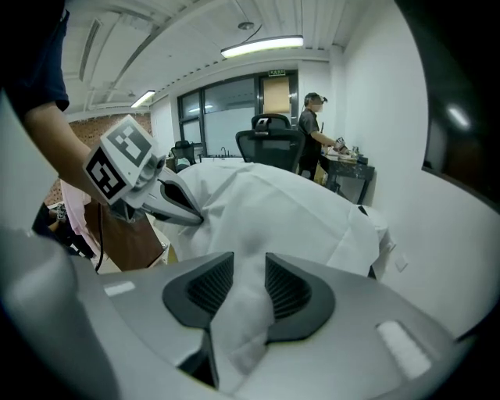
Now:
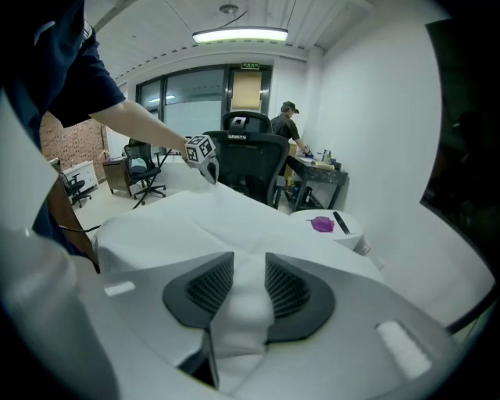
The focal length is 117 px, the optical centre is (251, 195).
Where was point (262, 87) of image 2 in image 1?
[290, 91]
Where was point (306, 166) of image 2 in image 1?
[331, 161]
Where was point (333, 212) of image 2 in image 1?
[359, 206]
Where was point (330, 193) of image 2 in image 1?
[359, 189]
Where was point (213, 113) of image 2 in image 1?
[248, 119]
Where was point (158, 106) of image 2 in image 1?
[199, 115]
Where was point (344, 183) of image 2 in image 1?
[371, 179]
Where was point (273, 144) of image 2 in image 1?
[291, 137]
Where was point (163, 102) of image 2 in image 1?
[203, 111]
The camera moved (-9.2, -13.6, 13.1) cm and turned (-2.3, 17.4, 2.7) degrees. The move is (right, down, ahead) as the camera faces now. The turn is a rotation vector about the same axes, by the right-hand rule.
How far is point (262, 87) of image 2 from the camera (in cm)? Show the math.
In image 1: (290, 91)
Lens distortion: too large to triangulate
Depth: about 191.1 cm
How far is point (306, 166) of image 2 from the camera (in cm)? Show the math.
In image 1: (331, 161)
Lens distortion: too large to triangulate
Depth: about 102.7 cm
